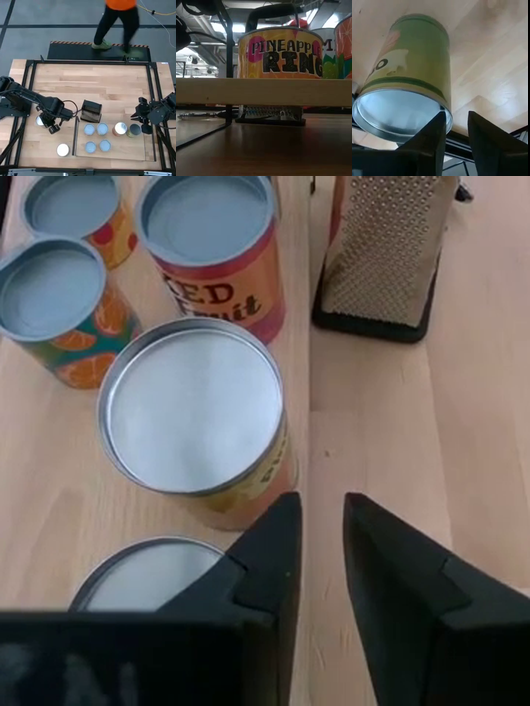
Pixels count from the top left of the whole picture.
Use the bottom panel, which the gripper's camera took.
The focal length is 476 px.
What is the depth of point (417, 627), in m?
0.06
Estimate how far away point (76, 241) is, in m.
0.25
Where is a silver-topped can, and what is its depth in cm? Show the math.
Location: (194, 410)
Opposite edges: (169, 493), (226, 322)
Apparent size = √((226 − 169)² + (493 − 322)²) = 180 px
Real size ≈ 6.7 cm
Distance from the camera = focal length × real size / apparent size = 476 × 6.7 / 180 = 17.7 cm
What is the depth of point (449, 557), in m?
0.07
